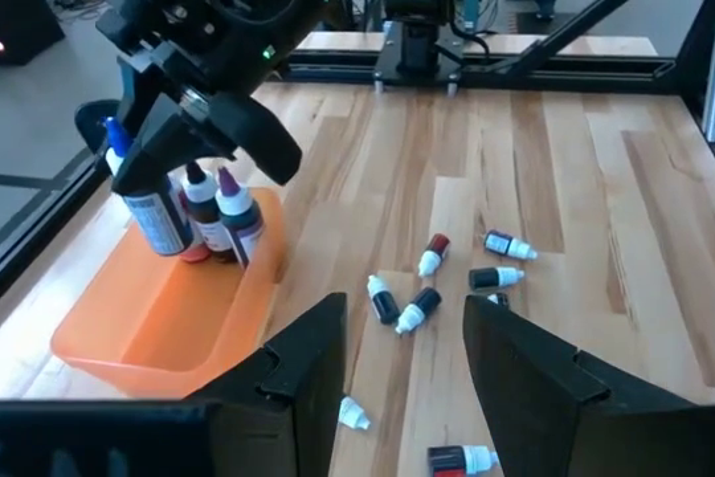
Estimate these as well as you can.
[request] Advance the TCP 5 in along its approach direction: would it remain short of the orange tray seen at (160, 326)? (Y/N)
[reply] Y
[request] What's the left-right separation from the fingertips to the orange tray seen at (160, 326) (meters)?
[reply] left by 0.204
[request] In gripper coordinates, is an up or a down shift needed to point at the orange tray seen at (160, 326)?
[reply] down
